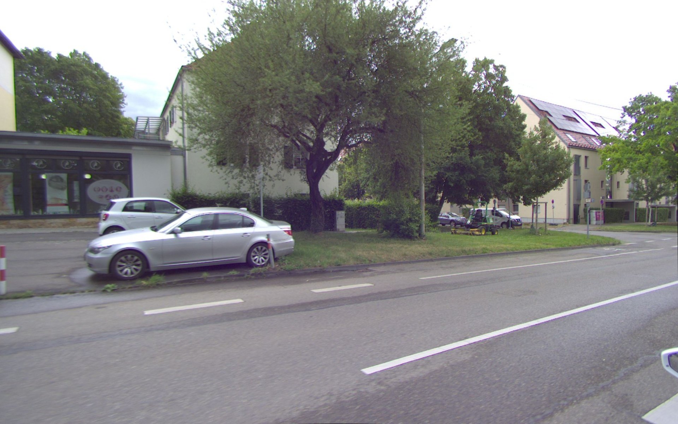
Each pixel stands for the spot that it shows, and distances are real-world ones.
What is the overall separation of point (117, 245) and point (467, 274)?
7.98m

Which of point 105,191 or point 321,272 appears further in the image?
point 105,191

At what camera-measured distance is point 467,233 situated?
18.4 m

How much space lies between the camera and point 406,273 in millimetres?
8769

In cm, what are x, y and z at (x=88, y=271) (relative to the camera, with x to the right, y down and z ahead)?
(-573, 123, 787)

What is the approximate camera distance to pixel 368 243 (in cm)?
1240

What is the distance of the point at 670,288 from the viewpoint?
723 centimetres

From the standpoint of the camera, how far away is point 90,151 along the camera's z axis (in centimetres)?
1617

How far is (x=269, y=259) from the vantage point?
8.71 meters

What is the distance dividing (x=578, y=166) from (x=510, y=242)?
3477 cm

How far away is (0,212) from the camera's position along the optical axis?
15106 millimetres

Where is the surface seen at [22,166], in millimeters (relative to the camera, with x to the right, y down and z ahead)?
(-13978, -2035, 15202)

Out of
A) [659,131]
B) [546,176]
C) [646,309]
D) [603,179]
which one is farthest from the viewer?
[603,179]

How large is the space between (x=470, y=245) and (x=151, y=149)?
15719 millimetres

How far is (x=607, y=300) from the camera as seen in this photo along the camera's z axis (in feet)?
20.1

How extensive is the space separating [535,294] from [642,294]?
1995 millimetres

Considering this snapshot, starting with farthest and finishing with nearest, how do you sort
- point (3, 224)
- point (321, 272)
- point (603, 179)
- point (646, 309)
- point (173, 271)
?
1. point (603, 179)
2. point (3, 224)
3. point (321, 272)
4. point (173, 271)
5. point (646, 309)

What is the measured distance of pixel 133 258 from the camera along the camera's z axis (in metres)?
7.57

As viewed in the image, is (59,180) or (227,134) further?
(59,180)

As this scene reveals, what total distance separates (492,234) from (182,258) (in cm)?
1557

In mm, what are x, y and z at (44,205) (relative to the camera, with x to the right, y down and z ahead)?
(-16653, -490, 19476)

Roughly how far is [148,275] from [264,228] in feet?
9.22

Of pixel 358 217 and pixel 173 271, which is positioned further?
pixel 358 217
